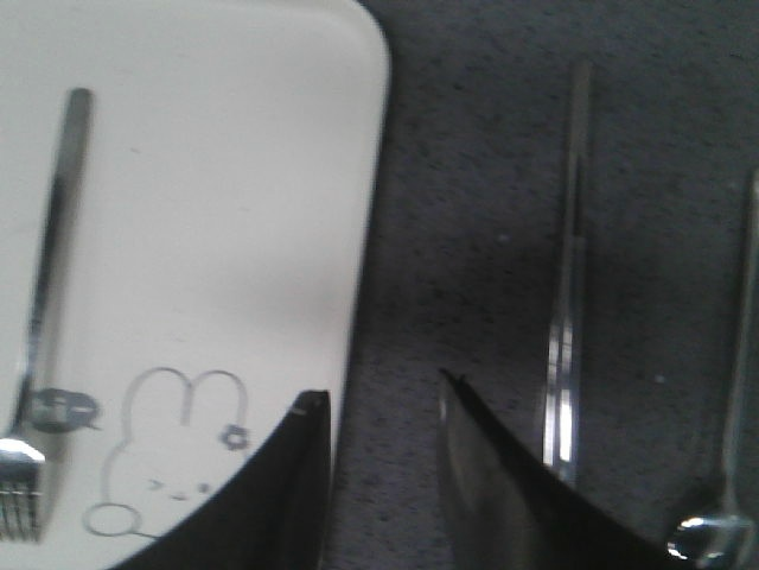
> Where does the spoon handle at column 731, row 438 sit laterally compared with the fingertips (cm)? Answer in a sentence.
Measured sideways from the fingers, the position of the spoon handle at column 731, row 438 is 14.9 cm to the right.
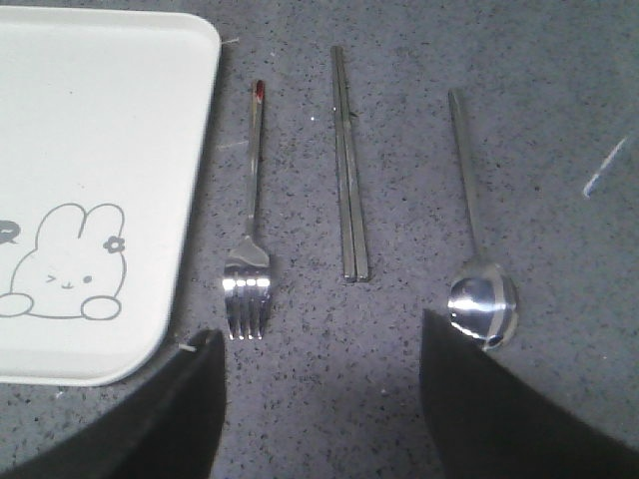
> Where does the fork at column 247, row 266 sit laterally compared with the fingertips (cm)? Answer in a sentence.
Measured sideways from the fingers, the position of the fork at column 247, row 266 is 4.2 cm to the left.
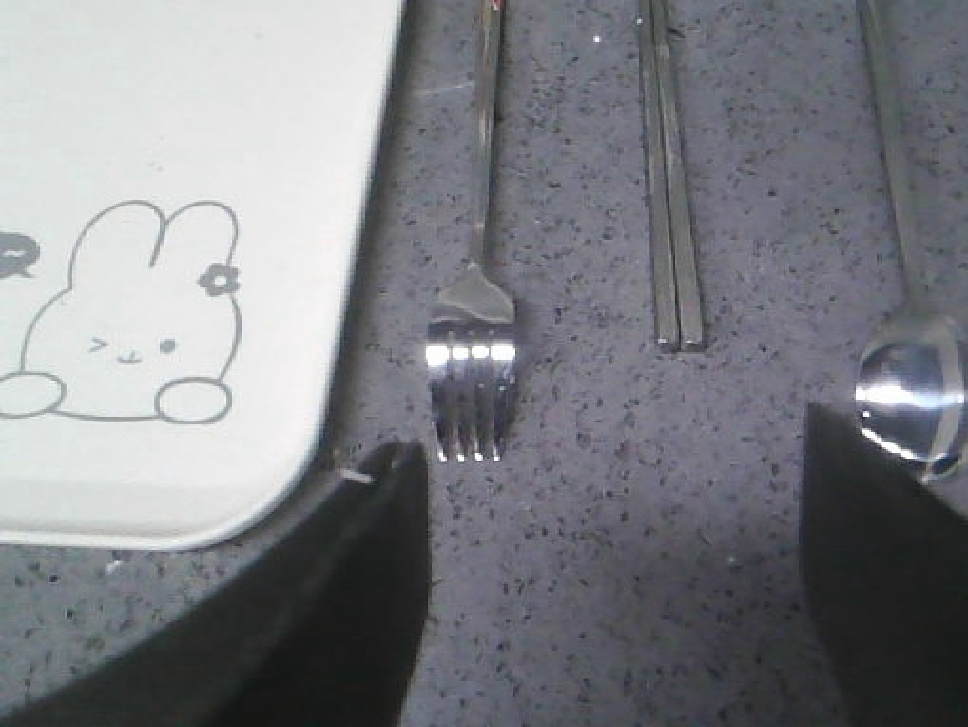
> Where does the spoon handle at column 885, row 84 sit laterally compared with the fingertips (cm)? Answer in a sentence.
Measured sideways from the fingers, the position of the spoon handle at column 885, row 84 is 9.2 cm to the right.
